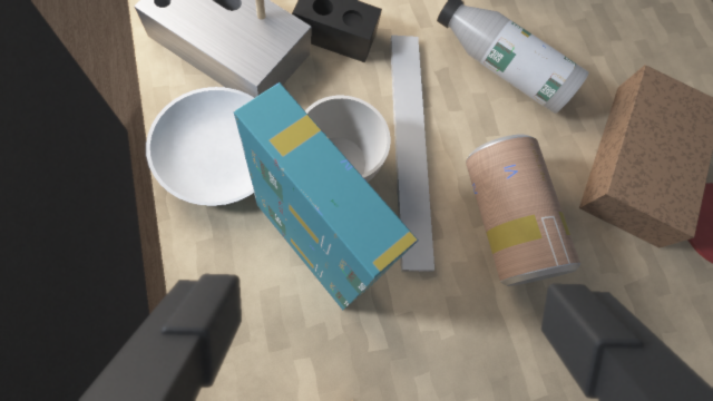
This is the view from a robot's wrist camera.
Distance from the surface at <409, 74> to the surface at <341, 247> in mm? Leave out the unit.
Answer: 277
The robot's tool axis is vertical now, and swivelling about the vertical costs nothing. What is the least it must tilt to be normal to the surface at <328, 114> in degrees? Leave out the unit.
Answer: 82
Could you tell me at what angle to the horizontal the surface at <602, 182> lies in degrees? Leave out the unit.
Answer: 90
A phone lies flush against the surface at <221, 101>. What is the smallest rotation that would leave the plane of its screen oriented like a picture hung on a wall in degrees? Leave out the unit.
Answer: 46
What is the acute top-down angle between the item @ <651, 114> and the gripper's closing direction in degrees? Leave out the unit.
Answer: 65
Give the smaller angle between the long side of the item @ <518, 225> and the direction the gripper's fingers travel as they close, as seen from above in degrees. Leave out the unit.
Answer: 77
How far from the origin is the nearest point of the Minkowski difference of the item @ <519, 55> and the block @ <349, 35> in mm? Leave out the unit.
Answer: 61
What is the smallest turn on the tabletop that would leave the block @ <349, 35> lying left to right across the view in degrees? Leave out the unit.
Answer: 18
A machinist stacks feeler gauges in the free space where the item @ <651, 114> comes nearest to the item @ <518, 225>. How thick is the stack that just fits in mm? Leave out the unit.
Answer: 48
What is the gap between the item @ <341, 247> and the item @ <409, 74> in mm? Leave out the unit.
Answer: 31
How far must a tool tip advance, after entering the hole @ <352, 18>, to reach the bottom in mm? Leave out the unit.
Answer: 4
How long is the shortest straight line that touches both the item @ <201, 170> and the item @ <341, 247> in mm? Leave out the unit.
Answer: 5
